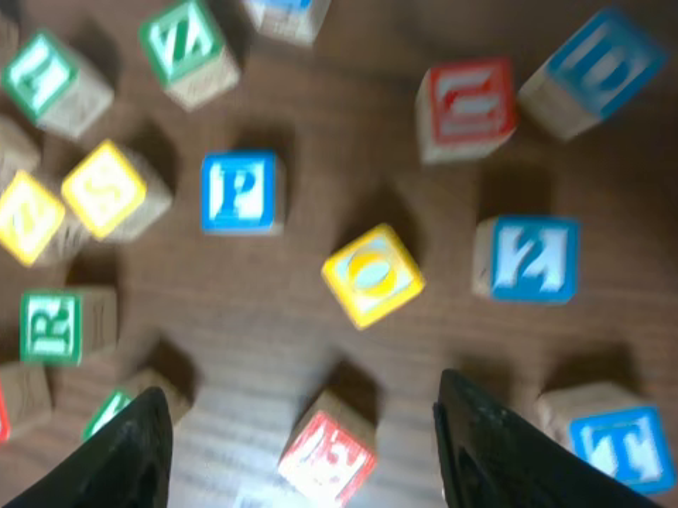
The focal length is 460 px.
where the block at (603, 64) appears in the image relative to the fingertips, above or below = above
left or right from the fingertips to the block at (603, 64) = right
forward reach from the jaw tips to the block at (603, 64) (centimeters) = 10.9
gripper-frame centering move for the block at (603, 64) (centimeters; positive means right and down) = [11.5, -6.5]
